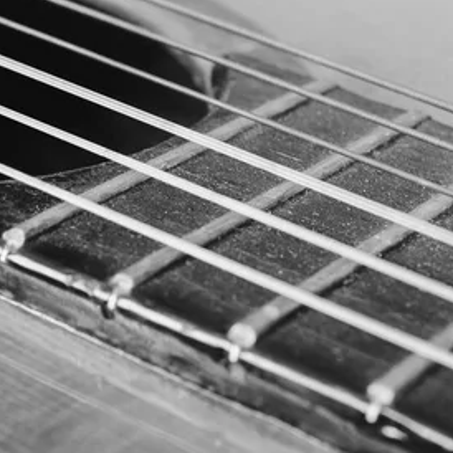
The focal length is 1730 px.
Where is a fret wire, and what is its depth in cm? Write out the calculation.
Pixel: (162, 164)
Edge pixels: (7, 230), (334, 85)
Size in pixels = sqrt((334 - 7)**2 + (230 - 85)**2) = 358 px
Actual size ~ 4.6 cm
Depth = focal length * actual size / size in pixels = 1730 * 4.6 / 358 = 22.2 cm
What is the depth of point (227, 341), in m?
0.195
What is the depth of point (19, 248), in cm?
20.8
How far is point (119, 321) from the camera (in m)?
0.201
